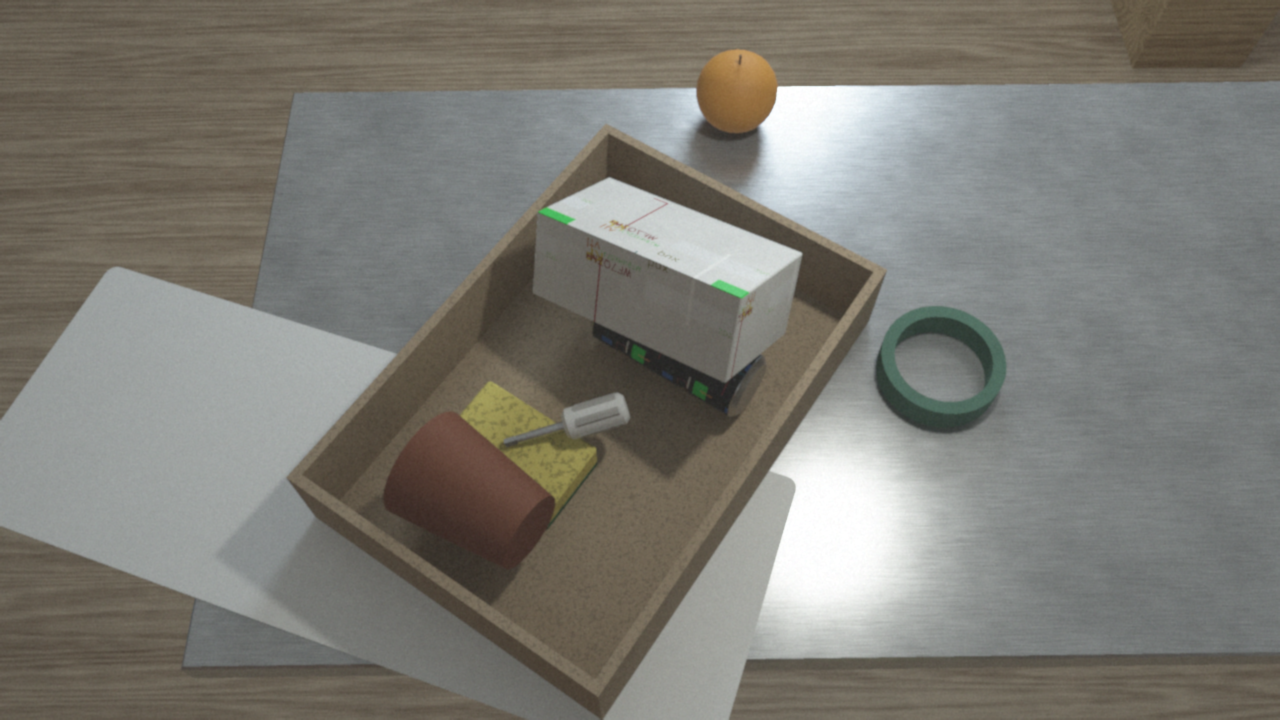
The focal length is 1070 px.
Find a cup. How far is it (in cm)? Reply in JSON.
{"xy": [468, 492], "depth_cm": 69.6}
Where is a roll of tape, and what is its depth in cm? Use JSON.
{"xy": [958, 330], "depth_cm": 85.6}
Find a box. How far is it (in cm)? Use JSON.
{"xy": [665, 276], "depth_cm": 71.9}
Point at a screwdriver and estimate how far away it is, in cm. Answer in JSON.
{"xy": [582, 420], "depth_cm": 76.6}
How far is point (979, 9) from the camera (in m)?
2.240
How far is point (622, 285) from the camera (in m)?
0.745
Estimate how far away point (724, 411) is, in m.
0.802
